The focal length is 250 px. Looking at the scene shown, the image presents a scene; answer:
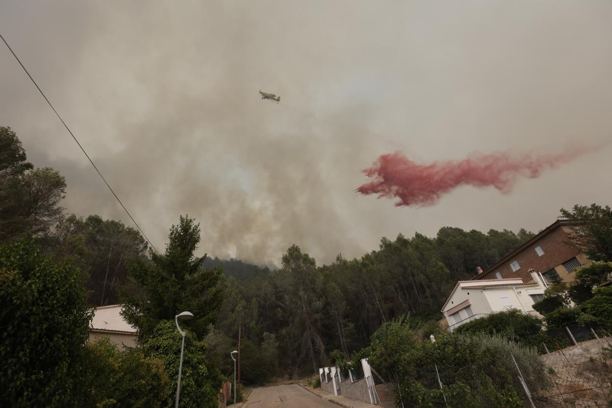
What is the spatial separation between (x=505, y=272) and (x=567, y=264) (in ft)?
35.6

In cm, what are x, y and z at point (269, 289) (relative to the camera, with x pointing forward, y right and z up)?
(6862, -1005, -2335)

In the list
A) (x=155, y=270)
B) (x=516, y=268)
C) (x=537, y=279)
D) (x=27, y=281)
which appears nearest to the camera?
(x=27, y=281)

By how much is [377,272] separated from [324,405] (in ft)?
132

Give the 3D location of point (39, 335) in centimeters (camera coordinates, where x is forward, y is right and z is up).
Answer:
(495, -523, -257)

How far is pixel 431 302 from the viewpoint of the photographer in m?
51.5

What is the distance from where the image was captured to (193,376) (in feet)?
42.6

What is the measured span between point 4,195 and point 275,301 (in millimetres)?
55847

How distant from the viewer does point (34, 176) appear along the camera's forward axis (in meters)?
24.7

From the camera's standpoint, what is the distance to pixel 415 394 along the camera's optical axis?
38.9 ft

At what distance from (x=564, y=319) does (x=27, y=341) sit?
24.5m

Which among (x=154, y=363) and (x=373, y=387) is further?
(x=373, y=387)

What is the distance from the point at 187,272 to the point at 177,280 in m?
1.18

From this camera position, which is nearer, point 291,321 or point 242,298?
point 291,321

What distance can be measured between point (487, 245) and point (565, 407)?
69350 millimetres

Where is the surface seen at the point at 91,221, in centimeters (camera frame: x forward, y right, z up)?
(4581, -3891, -310)

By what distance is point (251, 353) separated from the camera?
49938 mm

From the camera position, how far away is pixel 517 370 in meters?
9.35

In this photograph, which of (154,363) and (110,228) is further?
(110,228)

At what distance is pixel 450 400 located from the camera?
10094 mm

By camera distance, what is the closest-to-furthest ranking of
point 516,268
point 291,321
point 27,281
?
point 27,281, point 516,268, point 291,321

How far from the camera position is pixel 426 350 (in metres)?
12.3

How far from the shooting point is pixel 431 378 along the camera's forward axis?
11922 mm
